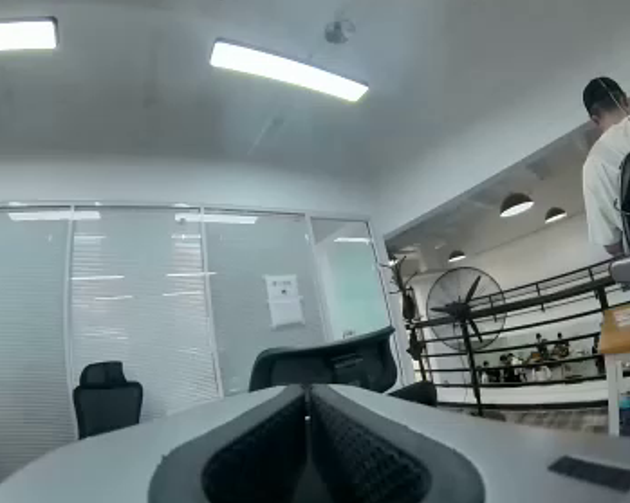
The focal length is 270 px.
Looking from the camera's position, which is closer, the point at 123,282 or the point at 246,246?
the point at 123,282

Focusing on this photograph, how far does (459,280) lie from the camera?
221.6 centimetres

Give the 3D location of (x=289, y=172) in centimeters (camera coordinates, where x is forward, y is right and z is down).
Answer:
(277.9, -26.4, -83.6)

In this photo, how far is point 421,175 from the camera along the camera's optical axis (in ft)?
9.12

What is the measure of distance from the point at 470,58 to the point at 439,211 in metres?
1.55

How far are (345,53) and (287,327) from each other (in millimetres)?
2479

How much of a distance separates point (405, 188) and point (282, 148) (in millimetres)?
1435

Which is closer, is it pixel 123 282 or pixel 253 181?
pixel 123 282

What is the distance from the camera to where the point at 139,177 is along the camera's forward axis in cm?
194.6

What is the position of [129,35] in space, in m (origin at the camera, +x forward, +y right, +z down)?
(1.532, -1.448, -1.707)

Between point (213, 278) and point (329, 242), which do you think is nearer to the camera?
point (213, 278)

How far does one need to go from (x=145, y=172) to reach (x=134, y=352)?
4.662 feet

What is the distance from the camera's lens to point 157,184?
2.01m

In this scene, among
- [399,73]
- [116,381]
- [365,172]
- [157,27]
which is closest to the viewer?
[116,381]

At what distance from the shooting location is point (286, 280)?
239.4 cm

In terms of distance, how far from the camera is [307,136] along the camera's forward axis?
293.6cm

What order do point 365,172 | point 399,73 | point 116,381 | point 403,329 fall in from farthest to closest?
point 365,172 → point 403,329 → point 399,73 → point 116,381

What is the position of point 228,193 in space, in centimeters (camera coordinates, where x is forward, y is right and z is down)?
(233.7, -77.4, -51.9)

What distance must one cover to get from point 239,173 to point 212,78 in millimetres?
920

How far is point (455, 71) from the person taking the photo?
2.21 metres

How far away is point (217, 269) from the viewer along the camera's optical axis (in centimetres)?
208.8

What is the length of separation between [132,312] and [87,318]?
0.31 m

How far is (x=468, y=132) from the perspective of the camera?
231.0cm
